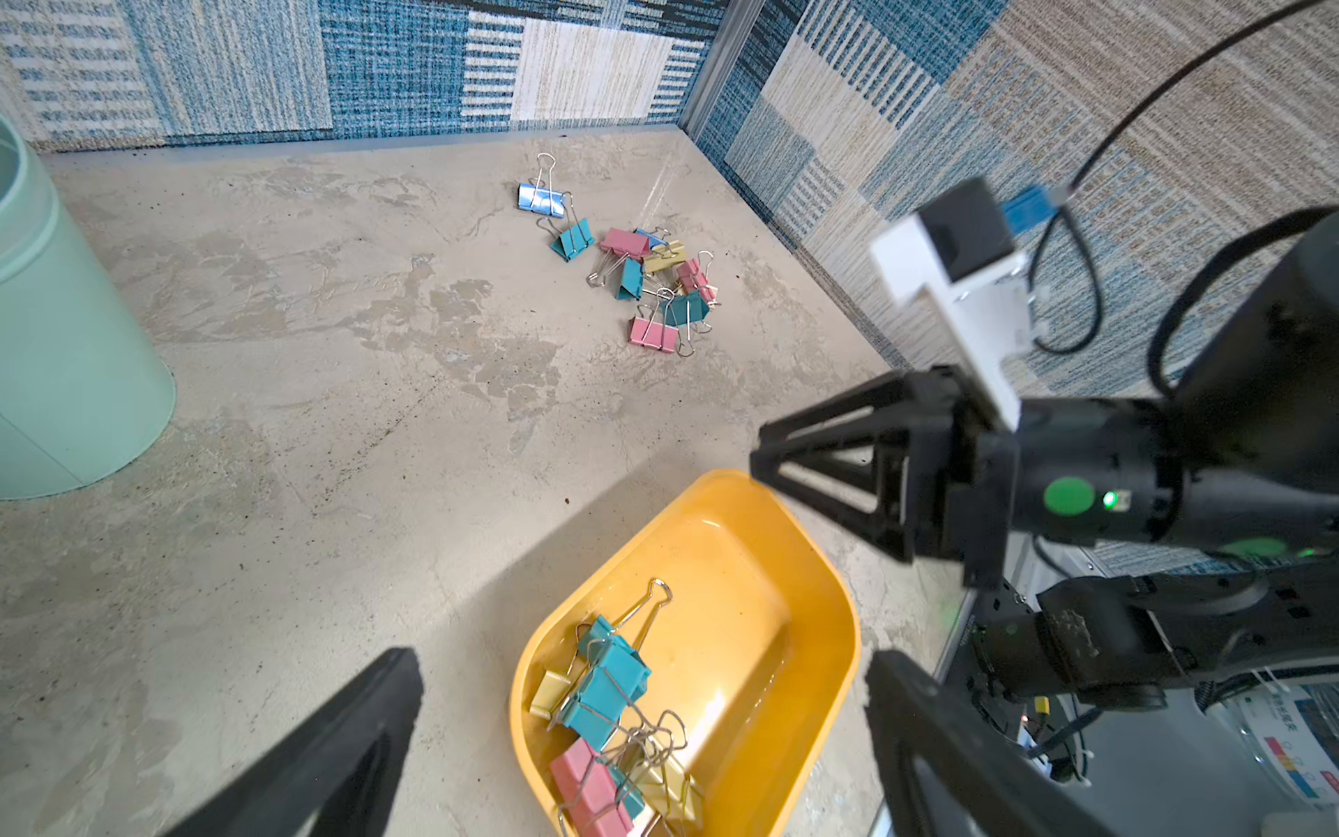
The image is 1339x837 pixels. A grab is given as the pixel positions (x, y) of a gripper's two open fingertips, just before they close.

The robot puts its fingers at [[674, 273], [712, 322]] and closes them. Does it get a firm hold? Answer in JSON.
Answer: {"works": false, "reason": "finger_hits_object"}

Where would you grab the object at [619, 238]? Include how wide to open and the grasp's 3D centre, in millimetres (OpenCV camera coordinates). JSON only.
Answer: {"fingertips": [[665, 291], [719, 302]], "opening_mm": 73, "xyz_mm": [52, -119, 547]}

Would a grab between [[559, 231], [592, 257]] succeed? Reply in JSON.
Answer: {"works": true}

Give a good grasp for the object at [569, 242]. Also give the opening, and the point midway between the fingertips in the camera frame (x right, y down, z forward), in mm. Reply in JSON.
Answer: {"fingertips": [[558, 227], [593, 260]], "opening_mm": 52, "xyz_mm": [-79, -165, 513]}

